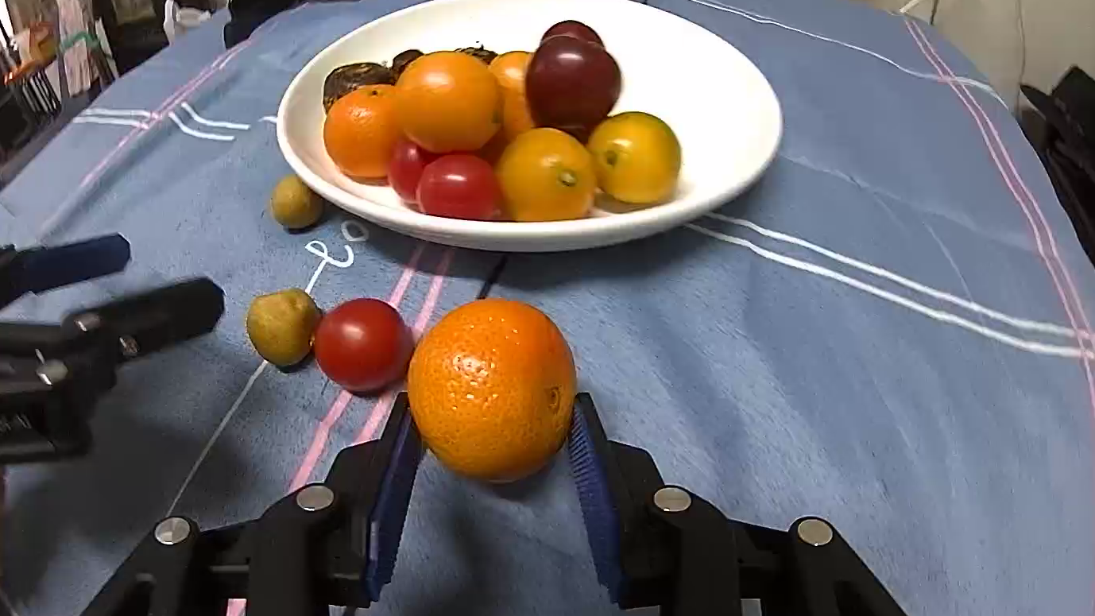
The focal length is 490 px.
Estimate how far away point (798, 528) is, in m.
0.065
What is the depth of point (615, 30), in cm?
28.8
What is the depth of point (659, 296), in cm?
17.2
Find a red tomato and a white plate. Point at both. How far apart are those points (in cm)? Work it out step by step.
Red tomato: pixel (362, 346), depth ≈ 14.5 cm
White plate: pixel (680, 73), depth ≈ 25.7 cm
Offset in the image plane ≈ 20.8 cm
Depth offset = 25.7 − 14.5 = 11.2 cm
Straight-line distance = √(offset in the image plane² + depth offset²) = √(20.8² + 11.2²) = 23.6 cm
